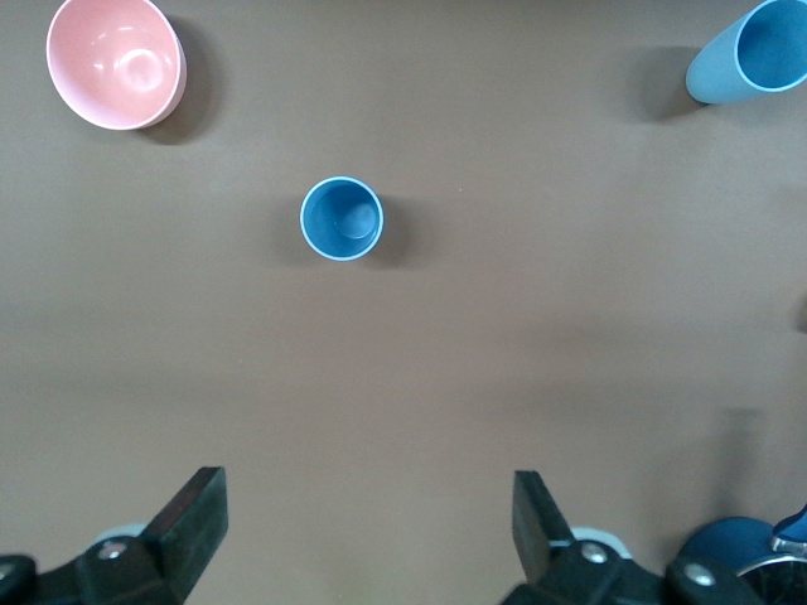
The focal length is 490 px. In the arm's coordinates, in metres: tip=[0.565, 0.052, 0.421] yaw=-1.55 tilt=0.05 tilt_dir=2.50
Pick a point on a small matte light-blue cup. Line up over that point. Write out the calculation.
Small matte light-blue cup: pixel (341, 213)
Where the gripper would land: (405, 299)
Gap right in the image ≈ -0.073 m
Gap up in the image ≈ 0.102 m
Image right, in the arm's axes = (cos(yaw), sin(yaw)) = (cos(-1.55), sin(-1.55)) = (0.021, -1.000)
Image up, in the arm's axes = (-sin(yaw), cos(yaw)) = (1.000, 0.021)
Move = gap right × image right + gap up × image up = -0.073 × (0.021, -1.000) + 0.102 × (1.000, 0.021) = (0.100, 0.075) m
New position = tip + move = (0.565, 0.052) + (0.100, 0.075) = (0.665, 0.127) m
Length of the move = √(0.100² + 0.075²) = 0.125 m
Lined up before the move (within 0.02 m)? 0.125 ≥ 0.02, so no
